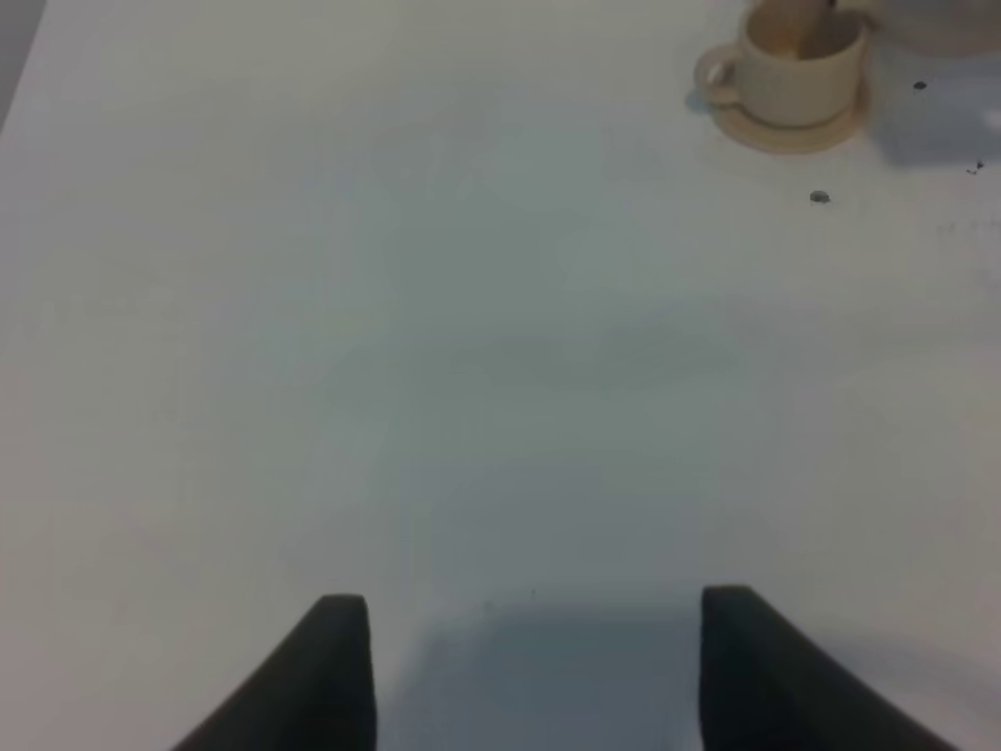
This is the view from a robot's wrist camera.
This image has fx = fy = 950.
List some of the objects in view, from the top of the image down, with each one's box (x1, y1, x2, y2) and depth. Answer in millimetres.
beige ceramic mug: [694, 0, 868, 127], 384 mm
beige coaster: [710, 81, 870, 153], 423 mm

